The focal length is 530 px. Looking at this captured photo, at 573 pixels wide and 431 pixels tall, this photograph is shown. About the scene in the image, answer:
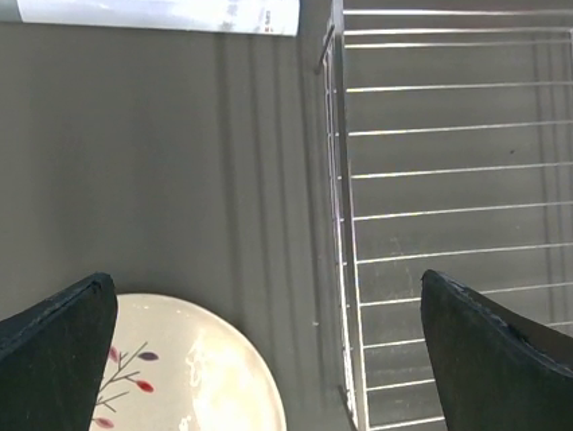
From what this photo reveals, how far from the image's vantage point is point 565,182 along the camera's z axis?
0.429 m

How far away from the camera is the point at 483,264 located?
16.33 inches

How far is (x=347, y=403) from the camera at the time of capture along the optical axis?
38.5 centimetres

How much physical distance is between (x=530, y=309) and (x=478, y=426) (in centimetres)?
35.0

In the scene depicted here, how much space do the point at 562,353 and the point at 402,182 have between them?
1.045 feet

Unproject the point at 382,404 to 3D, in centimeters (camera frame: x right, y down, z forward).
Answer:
(7.2, 14.3, 39.8)

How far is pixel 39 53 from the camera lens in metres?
0.350

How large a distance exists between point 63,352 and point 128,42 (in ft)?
0.982

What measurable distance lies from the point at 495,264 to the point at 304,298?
155mm

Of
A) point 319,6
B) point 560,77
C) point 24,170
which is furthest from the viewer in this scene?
point 560,77

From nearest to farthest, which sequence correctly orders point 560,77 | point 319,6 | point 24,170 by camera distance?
1. point 24,170
2. point 319,6
3. point 560,77

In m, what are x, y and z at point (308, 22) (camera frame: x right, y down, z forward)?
(0.016, -0.142, 0.387)

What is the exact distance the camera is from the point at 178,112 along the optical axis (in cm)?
36.8

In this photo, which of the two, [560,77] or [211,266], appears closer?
[211,266]

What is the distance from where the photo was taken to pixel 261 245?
380 millimetres

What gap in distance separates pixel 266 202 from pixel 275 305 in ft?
0.244

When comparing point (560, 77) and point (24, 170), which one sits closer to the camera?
point (24, 170)

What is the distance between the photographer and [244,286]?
14.85 inches

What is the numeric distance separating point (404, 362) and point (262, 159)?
187mm

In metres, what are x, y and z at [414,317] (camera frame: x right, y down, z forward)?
(0.097, 0.077, 0.403)

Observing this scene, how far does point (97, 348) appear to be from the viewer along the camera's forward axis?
132 mm

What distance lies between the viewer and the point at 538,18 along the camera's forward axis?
424mm
